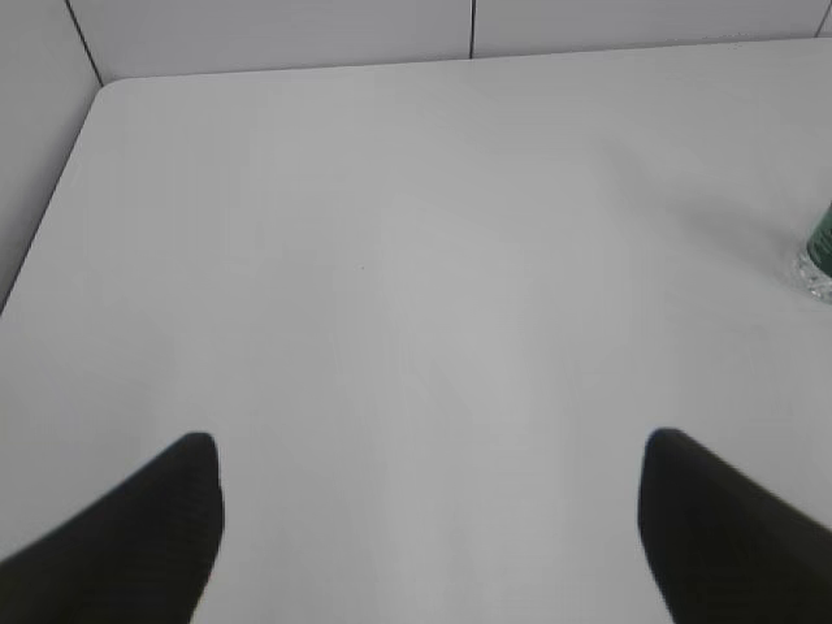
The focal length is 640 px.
Question for the scene: gripper goes 20 centimetres ahead in its facing direction — is the bottle at (819, 254) still beyond it? Yes or no? Yes
Tell me which way, left or right, the TCP should go for the bottle at (819, 254). Right
